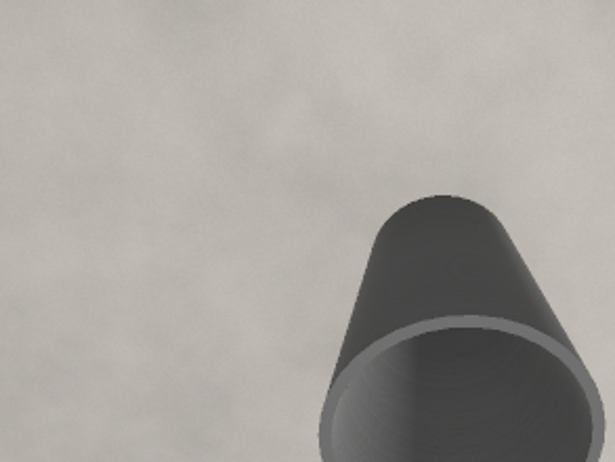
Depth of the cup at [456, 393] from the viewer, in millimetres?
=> Approximately 257 millimetres.
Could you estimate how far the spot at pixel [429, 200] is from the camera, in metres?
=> Approximately 0.272 metres.
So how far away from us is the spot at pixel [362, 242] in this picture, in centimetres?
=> Approximately 28.4 centimetres.
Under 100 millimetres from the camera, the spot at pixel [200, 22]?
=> No.
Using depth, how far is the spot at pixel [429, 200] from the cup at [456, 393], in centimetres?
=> Approximately 6.1 centimetres.
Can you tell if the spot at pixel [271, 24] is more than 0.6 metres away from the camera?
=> No.
